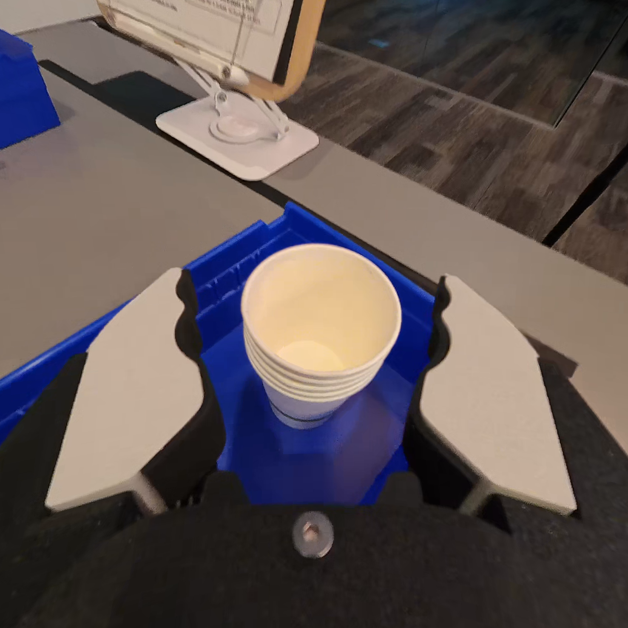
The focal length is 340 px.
**Question:** The white stand at (238,139) is how far from the camera?
**Answer:** Roughly 0.507 m.

**Question:** Answer this for the image: the blue bin at (225,285) closer to the camera than the point at (533,91)? Reply YES or NO.
**Answer:** YES.

**Question:** what is the distance from camera to the point at (537,96) minus the distance to the point at (507,171)
**Answer:** Roughly 0.586 m.

**Question:** Quick one: depth of the point at (35,247)?
**Answer:** Roughly 0.376 m.

**Question:** The point at (444,358) — depth?
**Answer:** Roughly 0.085 m.

